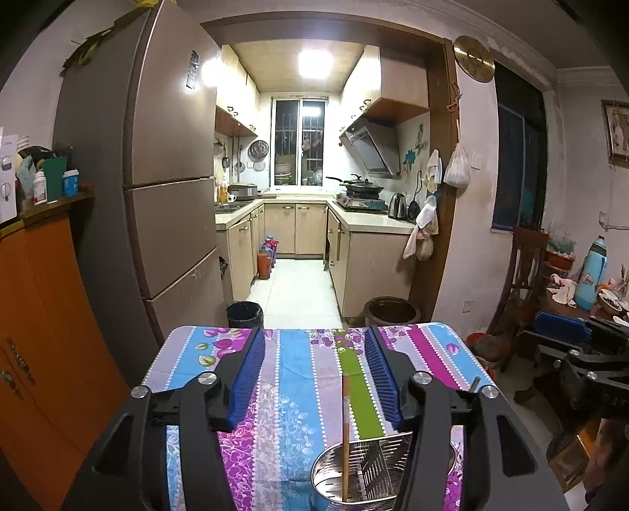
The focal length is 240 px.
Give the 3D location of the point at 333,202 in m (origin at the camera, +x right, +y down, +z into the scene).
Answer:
(0.220, -0.707, 2.575)

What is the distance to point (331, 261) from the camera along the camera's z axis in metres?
2.476

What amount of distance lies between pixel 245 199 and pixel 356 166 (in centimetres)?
148.9

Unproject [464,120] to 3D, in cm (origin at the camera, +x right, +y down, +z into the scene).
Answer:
(88.6, -86.0, 101.5)

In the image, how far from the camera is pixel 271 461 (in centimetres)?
27.6

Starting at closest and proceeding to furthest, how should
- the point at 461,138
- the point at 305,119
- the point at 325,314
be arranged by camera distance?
the point at 461,138 → the point at 325,314 → the point at 305,119

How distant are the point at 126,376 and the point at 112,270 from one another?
21.04 inches

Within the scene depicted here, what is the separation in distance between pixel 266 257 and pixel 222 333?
2.031 m

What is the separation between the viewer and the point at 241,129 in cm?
237.3

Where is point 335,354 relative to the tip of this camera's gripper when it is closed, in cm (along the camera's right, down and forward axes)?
(4.9, 16.0, 39.0)

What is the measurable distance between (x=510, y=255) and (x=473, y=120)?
1.004 m

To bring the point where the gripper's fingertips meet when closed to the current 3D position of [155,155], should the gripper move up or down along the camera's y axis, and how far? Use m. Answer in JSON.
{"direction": "up", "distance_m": 0.379}

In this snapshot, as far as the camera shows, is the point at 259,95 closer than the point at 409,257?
No

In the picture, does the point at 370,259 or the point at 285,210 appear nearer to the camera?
the point at 370,259

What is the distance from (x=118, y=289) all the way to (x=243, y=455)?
0.688 meters

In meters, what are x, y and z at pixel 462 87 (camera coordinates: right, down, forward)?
(0.887, -1.072, 0.933)

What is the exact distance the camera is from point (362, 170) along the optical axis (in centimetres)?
290.4

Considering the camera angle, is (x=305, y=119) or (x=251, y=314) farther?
(x=305, y=119)

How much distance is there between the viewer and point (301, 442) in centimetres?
31.4

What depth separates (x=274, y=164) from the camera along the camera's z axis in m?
3.206

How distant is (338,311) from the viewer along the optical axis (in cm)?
204.1

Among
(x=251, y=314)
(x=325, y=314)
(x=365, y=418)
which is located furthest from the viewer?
(x=325, y=314)

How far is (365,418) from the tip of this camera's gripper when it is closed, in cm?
33.7

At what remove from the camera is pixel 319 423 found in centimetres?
35.0

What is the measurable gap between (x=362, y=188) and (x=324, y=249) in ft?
4.027

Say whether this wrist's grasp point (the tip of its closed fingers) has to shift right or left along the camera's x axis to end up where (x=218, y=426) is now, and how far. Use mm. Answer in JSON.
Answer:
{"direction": "left", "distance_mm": 31}

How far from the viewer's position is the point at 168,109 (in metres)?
0.564
